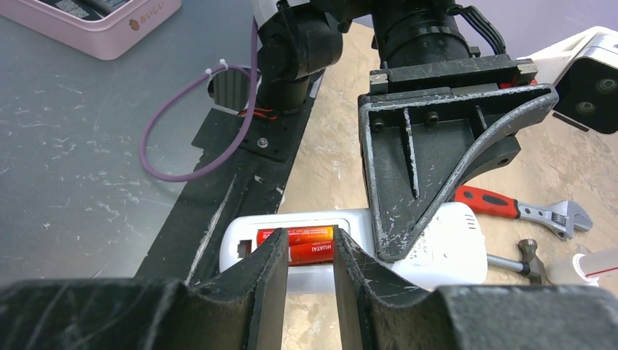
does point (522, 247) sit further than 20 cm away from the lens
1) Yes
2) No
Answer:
1)
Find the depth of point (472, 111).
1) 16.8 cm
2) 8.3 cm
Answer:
1)
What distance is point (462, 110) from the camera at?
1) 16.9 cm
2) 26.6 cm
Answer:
1)
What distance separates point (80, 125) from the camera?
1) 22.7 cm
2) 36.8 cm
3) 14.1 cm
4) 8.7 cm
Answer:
2)
